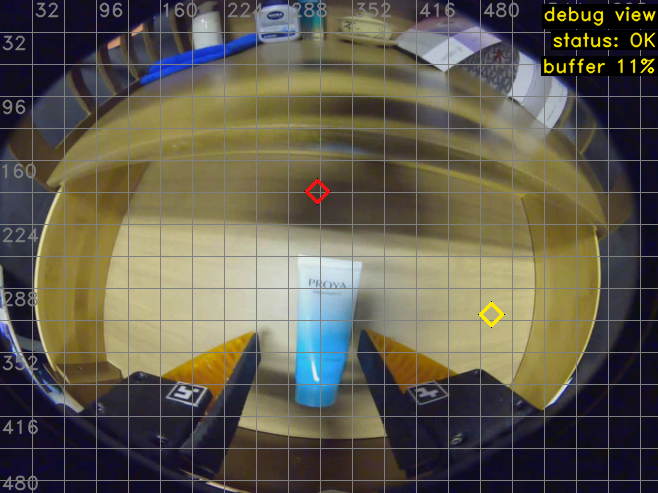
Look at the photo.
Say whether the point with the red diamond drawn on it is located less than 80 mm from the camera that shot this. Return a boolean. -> false
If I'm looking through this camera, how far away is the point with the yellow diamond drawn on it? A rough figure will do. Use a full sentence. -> The point with the yellow diamond drawn on it is at a depth of 151 mm.
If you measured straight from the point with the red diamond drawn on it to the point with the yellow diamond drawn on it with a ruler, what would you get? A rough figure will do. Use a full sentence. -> Between the point with the red diamond drawn on it and the point with the yellow diamond drawn on it, the distance is 206 mm.
